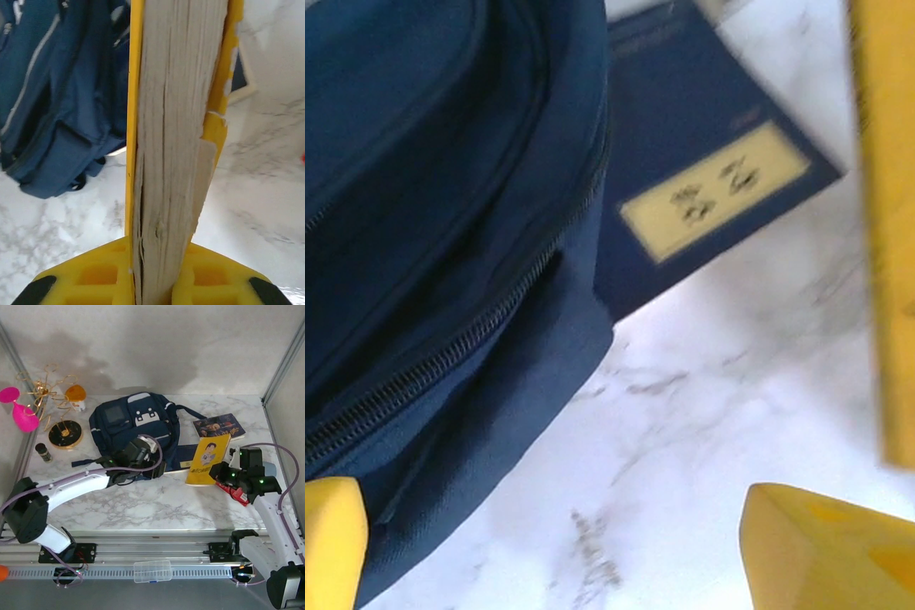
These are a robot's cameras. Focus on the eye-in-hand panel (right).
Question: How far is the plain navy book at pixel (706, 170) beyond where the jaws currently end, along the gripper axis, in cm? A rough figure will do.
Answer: 20cm

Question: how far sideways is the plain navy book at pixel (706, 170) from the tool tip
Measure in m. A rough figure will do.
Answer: Right: 0.07m

